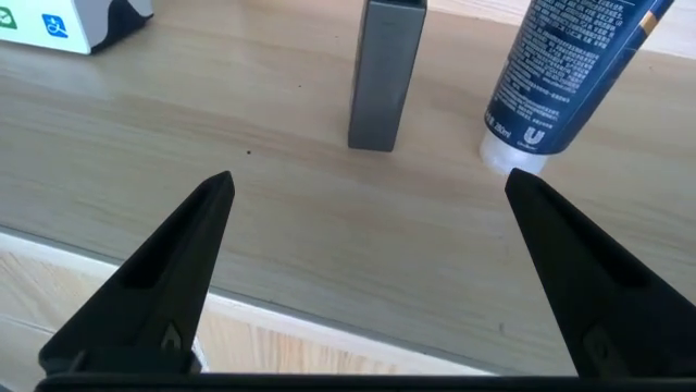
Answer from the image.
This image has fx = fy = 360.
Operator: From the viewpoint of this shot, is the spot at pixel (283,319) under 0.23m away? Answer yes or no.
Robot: yes
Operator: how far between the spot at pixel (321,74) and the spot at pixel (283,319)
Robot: Around 0.242m.
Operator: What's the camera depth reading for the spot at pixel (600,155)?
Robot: Around 0.289m.
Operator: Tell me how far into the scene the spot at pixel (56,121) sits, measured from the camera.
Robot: 0.249m from the camera.
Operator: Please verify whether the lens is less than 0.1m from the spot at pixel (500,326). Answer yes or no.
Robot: no
